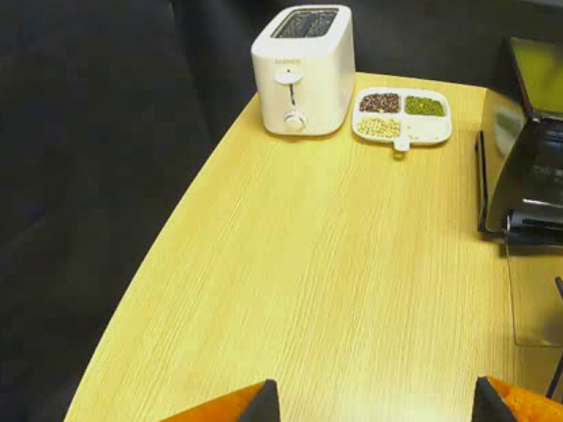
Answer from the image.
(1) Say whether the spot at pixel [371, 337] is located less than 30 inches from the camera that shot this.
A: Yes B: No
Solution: A: Yes
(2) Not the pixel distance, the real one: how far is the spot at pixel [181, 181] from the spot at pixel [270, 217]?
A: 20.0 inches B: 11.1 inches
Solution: A: 20.0 inches
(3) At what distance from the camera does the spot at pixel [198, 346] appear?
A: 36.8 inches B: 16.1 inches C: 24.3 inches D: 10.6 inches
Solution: B: 16.1 inches
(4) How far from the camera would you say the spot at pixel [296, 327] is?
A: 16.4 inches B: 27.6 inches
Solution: A: 16.4 inches
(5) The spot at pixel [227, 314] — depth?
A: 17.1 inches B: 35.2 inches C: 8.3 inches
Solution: A: 17.1 inches
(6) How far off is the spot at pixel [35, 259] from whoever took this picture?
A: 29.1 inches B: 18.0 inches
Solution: A: 29.1 inches
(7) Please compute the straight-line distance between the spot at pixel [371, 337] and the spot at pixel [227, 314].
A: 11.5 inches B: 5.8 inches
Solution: B: 5.8 inches
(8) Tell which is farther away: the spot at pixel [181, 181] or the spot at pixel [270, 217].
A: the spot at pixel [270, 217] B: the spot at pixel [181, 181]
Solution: B: the spot at pixel [181, 181]
